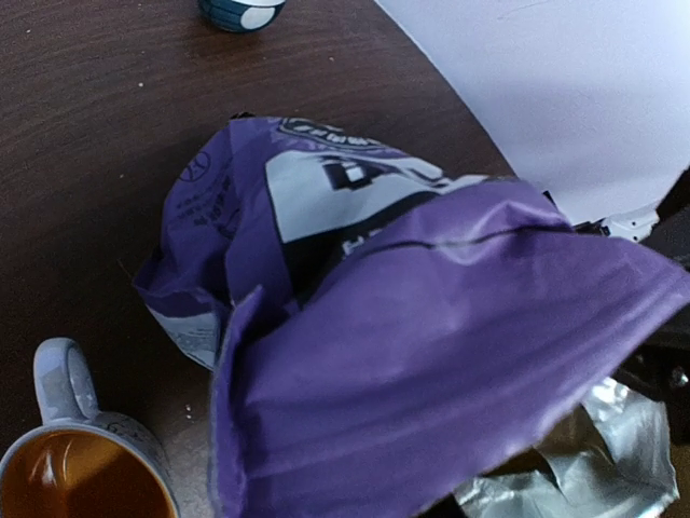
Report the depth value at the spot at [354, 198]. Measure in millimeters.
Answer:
The depth is 93 mm.
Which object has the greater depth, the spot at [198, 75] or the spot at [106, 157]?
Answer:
The spot at [198, 75] sits farther back.
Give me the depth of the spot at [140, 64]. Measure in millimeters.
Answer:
The spot at [140, 64] sits about 299 mm away.
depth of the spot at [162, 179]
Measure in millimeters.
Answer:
It's about 282 mm away.
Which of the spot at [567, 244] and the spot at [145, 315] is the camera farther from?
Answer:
The spot at [145, 315] lies farther out.
